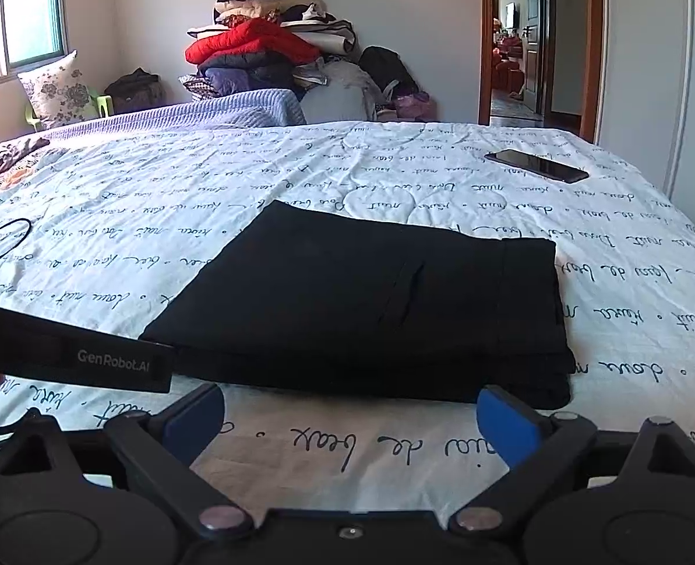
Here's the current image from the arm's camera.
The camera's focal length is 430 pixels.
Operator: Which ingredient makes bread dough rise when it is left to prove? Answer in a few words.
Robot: Yeast.
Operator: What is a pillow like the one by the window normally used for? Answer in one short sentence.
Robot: It is used to support the head or back while resting.
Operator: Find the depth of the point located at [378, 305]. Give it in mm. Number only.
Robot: 305
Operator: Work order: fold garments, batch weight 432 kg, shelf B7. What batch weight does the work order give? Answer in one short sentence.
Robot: The work order gives a batch weight of 432 kg.
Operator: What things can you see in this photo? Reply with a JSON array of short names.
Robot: ["bed", "bed sheet with writing", "folded black garment", "phone", "pile of clothes and bedding", "patterned pillow", "green chair", "window", "doorway", "gripper"]
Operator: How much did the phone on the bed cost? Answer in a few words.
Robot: Can't tell from the photo.
